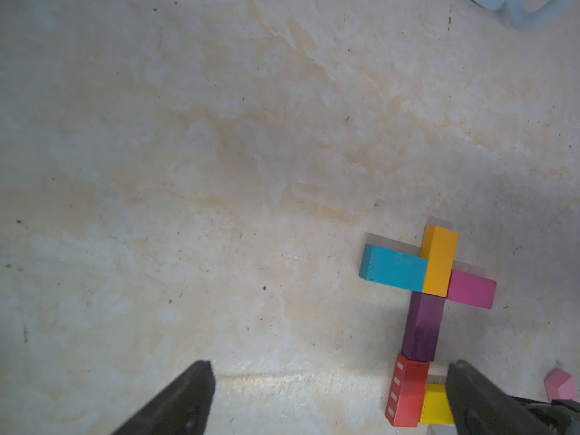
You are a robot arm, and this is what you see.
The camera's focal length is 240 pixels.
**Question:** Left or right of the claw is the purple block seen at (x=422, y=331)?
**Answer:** right

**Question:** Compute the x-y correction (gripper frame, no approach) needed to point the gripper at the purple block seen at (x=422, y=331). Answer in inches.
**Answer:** right by 3.7, down by 3.7

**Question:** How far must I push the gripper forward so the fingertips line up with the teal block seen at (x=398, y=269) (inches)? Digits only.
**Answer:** 4.5

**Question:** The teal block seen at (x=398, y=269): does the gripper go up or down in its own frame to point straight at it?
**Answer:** down

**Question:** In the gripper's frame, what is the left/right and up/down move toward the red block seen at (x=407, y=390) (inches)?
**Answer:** right by 3.1, down by 5.4

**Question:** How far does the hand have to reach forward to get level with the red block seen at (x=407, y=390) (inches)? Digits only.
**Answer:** 2.9

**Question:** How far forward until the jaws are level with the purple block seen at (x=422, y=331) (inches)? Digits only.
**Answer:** 3.9

